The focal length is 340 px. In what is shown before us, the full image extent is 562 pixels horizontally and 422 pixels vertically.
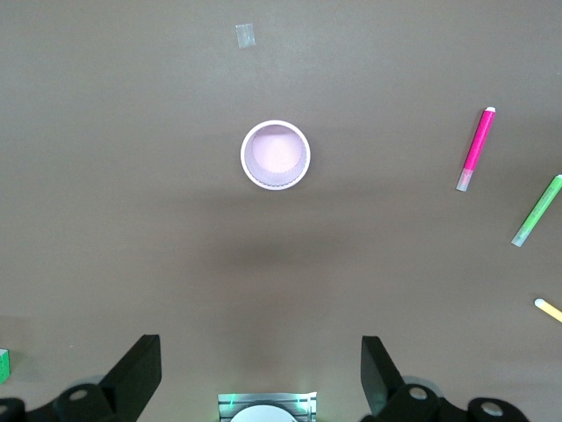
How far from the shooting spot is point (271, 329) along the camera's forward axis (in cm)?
62.5

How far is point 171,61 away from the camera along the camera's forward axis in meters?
0.49

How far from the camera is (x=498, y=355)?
641 mm

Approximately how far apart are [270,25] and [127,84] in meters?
0.23

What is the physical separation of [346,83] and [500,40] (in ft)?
0.74

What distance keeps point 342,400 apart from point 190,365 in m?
0.31

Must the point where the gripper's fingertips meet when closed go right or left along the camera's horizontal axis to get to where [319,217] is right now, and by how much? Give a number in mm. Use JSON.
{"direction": "right", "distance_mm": 69}

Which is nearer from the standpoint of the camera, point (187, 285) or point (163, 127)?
point (163, 127)

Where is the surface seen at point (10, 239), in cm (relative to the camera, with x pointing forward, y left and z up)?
(57.5, 46.7, -4.2)

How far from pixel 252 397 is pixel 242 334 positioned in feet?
0.48

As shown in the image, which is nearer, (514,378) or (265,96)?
(265,96)

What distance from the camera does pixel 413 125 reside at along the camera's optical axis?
52.1cm

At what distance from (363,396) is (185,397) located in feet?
1.15

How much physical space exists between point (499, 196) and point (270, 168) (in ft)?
1.24

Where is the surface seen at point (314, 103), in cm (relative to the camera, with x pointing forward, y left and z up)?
(51.2, -4.7, 16.8)

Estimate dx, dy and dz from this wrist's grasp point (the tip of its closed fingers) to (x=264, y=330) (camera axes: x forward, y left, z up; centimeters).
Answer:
(46.1, 2.5, -15.0)

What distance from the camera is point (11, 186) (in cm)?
54.9

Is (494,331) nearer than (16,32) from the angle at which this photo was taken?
No

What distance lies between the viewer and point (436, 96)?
0.51m

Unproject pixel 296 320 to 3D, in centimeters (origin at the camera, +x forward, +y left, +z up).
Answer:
(61.9, -2.3, -19.2)

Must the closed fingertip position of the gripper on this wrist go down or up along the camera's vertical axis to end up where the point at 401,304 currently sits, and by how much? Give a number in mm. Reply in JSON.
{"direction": "down", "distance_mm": 99}

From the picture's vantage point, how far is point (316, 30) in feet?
1.59

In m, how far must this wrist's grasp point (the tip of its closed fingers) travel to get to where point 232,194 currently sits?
0.41

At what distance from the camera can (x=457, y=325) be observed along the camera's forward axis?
0.62 m

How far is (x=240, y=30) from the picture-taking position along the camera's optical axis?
483mm
